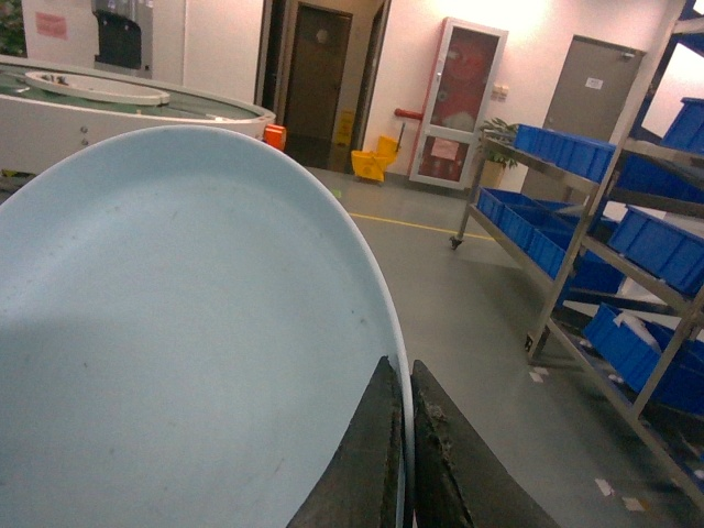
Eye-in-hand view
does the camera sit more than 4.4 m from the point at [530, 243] no
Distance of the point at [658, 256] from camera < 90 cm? no
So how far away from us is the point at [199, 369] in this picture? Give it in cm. 12.8 cm
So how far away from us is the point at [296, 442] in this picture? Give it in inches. 4.4 in
